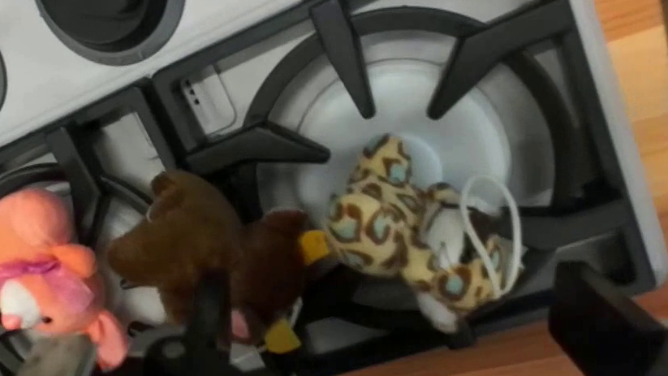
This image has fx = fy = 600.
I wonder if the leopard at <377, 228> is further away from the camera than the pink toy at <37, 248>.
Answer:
no
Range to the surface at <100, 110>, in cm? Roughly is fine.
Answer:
22 centimeters
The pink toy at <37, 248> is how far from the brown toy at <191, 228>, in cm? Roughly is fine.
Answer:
7 centimeters
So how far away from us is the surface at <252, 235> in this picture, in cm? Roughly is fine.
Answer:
20 centimeters
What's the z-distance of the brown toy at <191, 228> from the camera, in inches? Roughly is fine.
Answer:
7 inches
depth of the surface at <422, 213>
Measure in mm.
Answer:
187 millimeters
